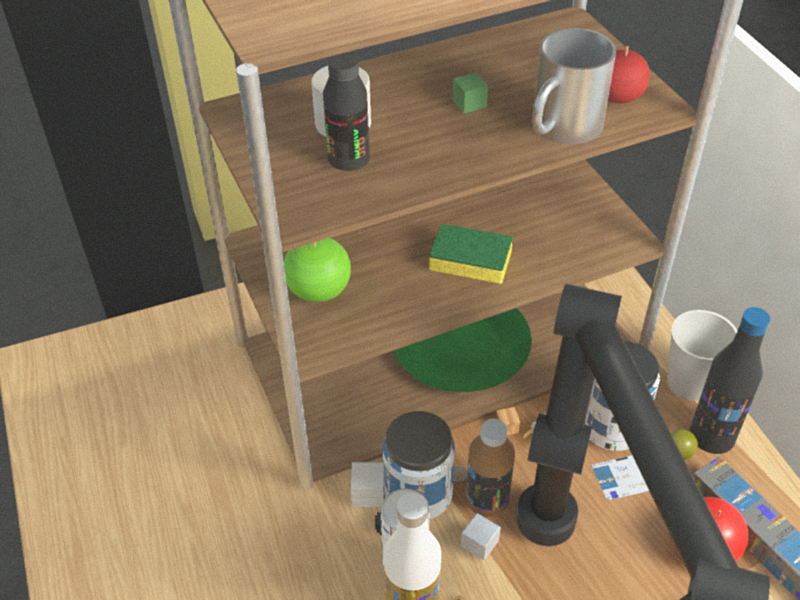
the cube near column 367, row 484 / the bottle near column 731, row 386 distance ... 452 millimeters
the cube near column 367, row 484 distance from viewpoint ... 1206 millimeters
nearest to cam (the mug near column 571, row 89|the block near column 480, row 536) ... The mug
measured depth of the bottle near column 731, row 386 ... 1180 millimeters
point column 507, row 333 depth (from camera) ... 1402 millimeters
